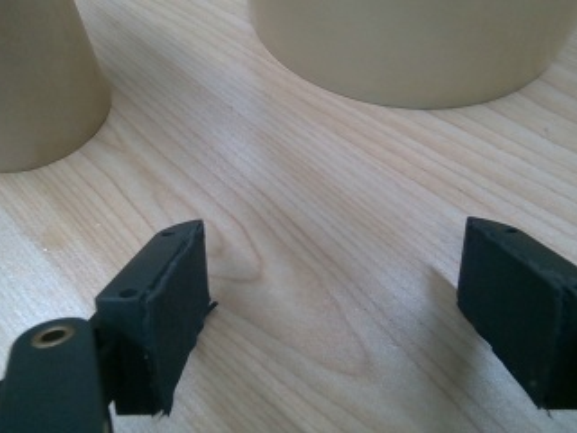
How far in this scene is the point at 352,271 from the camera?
10.9cm

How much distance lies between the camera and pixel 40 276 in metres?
0.111

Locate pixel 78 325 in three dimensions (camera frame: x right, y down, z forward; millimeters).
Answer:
(-32, 17, 61)

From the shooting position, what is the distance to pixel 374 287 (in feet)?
0.349

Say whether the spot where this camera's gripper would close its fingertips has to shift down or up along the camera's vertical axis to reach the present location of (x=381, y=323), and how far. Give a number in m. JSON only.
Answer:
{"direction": "down", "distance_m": 0.022}

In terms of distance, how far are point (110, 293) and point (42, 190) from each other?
83mm

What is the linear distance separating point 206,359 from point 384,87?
10.2cm

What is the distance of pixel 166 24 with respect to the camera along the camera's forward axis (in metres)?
0.167

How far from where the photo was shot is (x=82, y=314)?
0.105m

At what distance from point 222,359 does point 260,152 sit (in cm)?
6.6

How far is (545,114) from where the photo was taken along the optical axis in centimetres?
13.6

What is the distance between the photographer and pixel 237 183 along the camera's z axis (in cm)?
12.5

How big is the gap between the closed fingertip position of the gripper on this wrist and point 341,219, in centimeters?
0.8

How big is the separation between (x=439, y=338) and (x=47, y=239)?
0.113 meters

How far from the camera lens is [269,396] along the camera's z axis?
94 millimetres

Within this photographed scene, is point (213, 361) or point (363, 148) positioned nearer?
point (213, 361)

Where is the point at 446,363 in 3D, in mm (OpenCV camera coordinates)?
(39, 37, 96)

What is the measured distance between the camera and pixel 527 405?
0.297 feet

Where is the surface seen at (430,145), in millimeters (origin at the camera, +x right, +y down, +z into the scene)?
(48, -24, 130)

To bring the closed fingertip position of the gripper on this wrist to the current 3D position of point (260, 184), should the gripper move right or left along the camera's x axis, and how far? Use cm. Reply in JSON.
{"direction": "left", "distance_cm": 2.1}

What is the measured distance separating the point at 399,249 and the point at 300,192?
3.5cm

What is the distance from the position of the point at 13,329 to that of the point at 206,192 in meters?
0.062

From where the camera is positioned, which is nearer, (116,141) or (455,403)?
(455,403)

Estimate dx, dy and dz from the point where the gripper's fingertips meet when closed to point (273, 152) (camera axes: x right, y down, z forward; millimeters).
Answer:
(-17, -28, 19)

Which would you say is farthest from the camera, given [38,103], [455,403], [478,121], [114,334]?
[478,121]

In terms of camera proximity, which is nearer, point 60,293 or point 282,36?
point 60,293

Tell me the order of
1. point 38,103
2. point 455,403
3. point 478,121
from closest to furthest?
point 455,403 → point 38,103 → point 478,121
